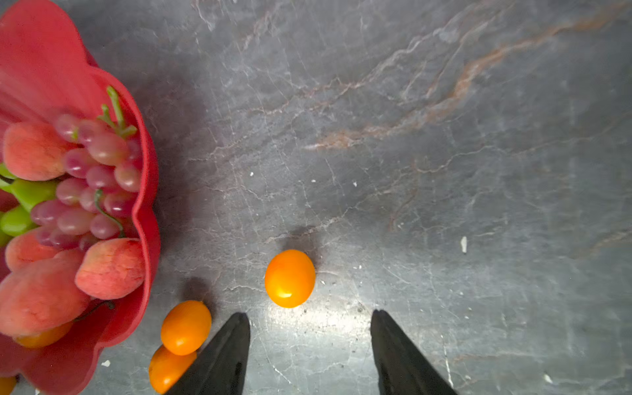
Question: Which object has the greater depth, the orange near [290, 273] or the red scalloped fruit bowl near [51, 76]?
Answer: the red scalloped fruit bowl

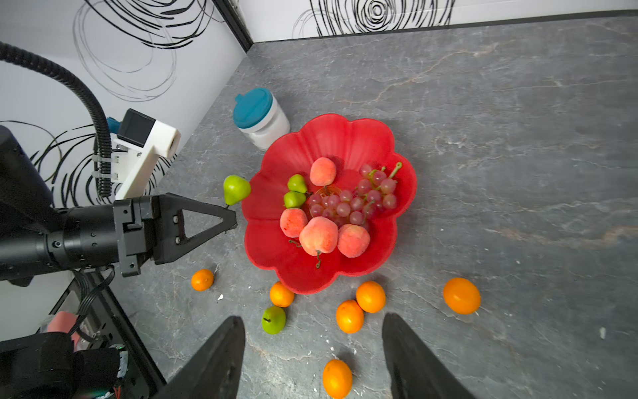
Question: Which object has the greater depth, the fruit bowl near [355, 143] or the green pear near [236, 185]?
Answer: the fruit bowl

